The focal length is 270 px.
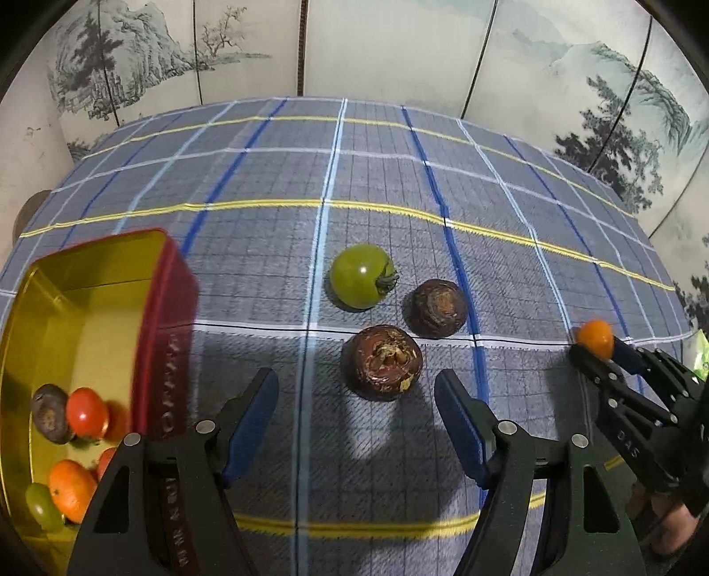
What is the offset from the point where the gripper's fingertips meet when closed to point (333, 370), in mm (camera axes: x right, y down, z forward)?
(-11, 3, 11)

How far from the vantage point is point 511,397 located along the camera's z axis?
0.141 meters

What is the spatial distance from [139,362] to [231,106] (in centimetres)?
47.5

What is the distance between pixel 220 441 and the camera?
0.217ft

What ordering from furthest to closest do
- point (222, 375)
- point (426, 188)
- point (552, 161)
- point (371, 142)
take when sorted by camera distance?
point (552, 161), point (371, 142), point (426, 188), point (222, 375)

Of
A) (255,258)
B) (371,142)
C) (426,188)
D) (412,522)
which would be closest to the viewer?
(412,522)

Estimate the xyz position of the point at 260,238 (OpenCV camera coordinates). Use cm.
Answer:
(-6.9, -4.5, 18.7)

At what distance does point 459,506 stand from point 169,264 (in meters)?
0.198

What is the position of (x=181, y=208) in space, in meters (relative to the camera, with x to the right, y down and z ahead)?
(-0.156, -0.082, 0.199)

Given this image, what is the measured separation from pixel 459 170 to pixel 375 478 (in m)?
0.313

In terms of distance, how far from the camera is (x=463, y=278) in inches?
7.34

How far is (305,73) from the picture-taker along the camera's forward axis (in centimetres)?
56.1

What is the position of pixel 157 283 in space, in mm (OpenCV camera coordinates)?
(-95, -8, 106)

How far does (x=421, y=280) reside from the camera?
0.181m

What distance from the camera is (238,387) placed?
131 mm

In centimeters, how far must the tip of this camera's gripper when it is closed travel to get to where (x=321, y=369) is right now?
2.1

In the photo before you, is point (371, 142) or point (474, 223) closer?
point (474, 223)

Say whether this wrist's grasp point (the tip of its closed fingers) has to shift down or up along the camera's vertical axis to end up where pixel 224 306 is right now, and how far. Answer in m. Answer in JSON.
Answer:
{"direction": "up", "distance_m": 0.031}

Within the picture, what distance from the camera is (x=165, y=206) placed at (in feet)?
0.657

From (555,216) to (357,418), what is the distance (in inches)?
13.15

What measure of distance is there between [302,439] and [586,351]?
19.9 centimetres

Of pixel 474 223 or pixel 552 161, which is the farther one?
pixel 552 161

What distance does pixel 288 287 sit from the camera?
0.167 m

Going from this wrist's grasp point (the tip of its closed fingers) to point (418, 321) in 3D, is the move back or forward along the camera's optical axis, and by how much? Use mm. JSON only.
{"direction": "forward", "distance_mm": 21}

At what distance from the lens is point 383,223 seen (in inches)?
8.14

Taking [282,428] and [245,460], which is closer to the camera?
[245,460]

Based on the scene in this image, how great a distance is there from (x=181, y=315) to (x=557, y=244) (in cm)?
34.1
